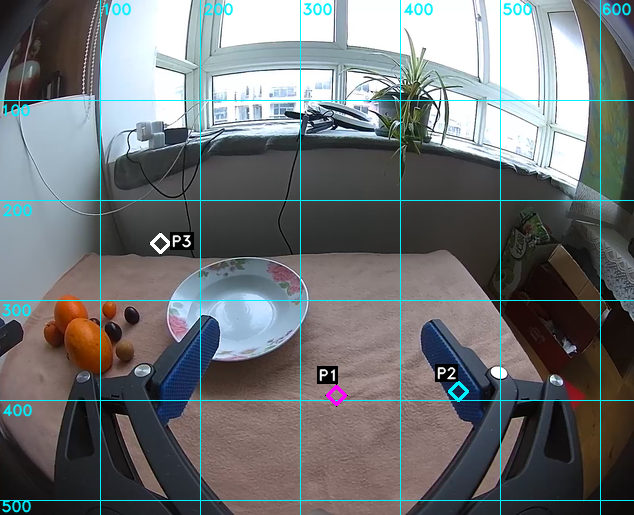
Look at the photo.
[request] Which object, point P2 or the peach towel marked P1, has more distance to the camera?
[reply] peach towel marked P1
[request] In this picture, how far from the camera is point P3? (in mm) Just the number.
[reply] 539
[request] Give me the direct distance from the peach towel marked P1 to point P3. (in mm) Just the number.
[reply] 566
